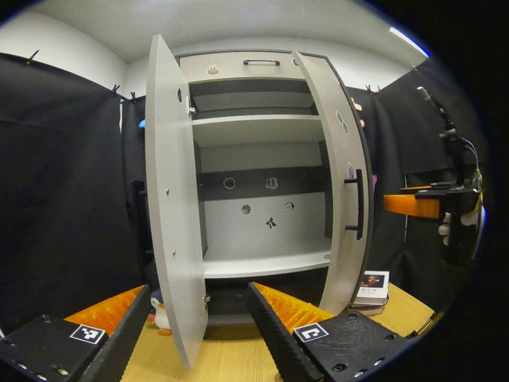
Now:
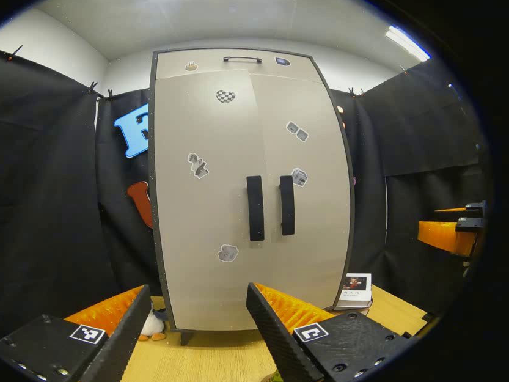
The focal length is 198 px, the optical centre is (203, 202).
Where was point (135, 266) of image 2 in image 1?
hidden
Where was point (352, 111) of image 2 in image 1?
[371, 108]
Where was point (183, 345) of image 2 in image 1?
[204, 338]
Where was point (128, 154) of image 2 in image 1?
hidden
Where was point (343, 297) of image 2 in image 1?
[361, 295]
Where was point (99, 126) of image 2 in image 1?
[124, 127]
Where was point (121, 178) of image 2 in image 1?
hidden
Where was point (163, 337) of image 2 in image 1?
hidden
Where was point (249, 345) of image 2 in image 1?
hidden
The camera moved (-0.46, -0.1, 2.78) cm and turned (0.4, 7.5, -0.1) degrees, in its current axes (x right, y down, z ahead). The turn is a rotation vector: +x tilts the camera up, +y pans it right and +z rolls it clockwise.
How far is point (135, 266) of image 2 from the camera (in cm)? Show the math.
Same point in image 1: hidden, so can't triangulate
Estimated depth ≈ 111.0 cm
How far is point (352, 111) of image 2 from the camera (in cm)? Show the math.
Same point in image 1: (371, 108)
Lens distortion: too large to triangulate
Estimated depth ≈ 80.4 cm
